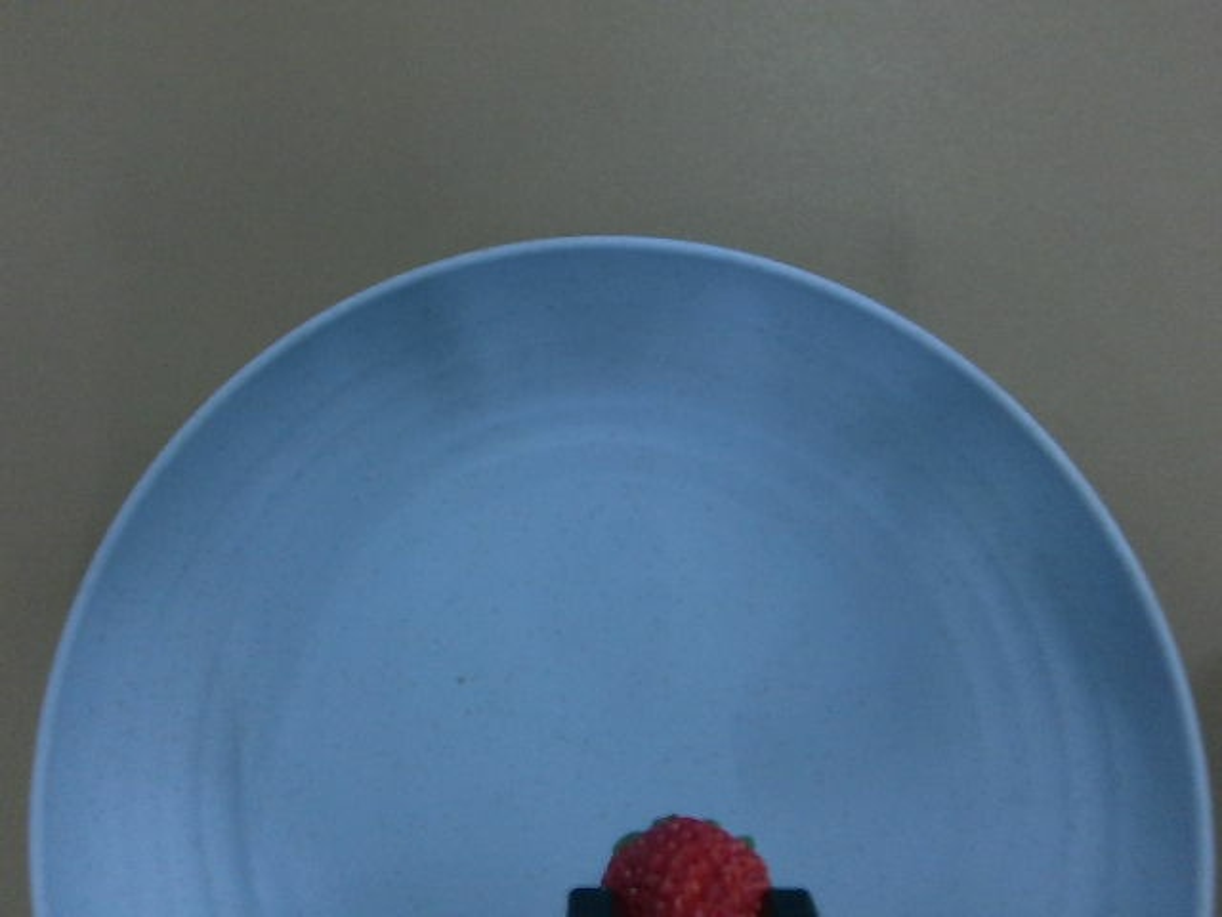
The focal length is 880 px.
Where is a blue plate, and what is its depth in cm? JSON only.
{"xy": [579, 539], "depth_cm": 20.1}
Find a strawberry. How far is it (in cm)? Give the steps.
Position in the image: (684, 868)
Endpoints: (608, 866), (764, 866)
Span in pixels = 764 - 608 = 156 px
Physical span ≈ 2.7 cm
Depth = focal length × physical span / span in pixels = 880 × 2.7 / 156 = 15.2 cm
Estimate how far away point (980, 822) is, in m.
0.186
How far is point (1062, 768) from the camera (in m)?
0.181
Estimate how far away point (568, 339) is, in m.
0.195
